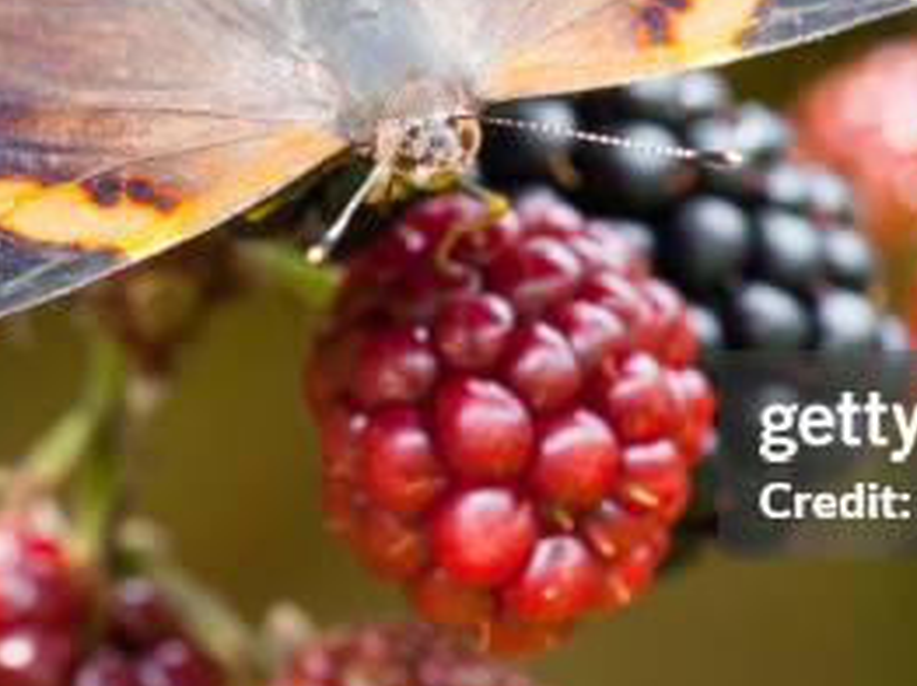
Q: Camera distance of the ripe black blackberry at (708, 225)? Use a full sentence.
A: The distance between the lens and the ripe black blackberry at (708, 225) is 17.6cm.
Q: Compute the depth of the pink blackberry at (505, 414) in camera coordinates. Use a full sentence.
A: Along the camera's viewing axis, the pink blackberry at (505, 414) is 16.1cm out.
Q: Tell me the distance between the camera and the spot at pixel (190, 635). Use a full sentence.
A: The camera sees the spot at pixel (190, 635) at a depth of 18.0cm.
Q: How far off is the spot at pixel (379, 75) from whoever took this picture? Answer in a sentence.
A: The distance between the camera and the spot at pixel (379, 75) comes out to 17.1cm.
Q: What's the camera depth reading for the spot at pixel (621, 306)? Use a full sentence.
A: From the viewpoint of this photo, the spot at pixel (621, 306) is 16.4cm away.
Q: From the camera, how far is the spot at pixel (474, 467)? Use a full sentence.
A: Seen from the camera, the spot at pixel (474, 467) lies at a depth of 16.1cm.
Q: need distance the pink blackberry at (505, 414) to the ripe black blackberry at (708, 225)
Use a full sentence.
A: A string stretched from the pink blackberry at (505, 414) to the ripe black blackberry at (708, 225) would measure 1.8cm.
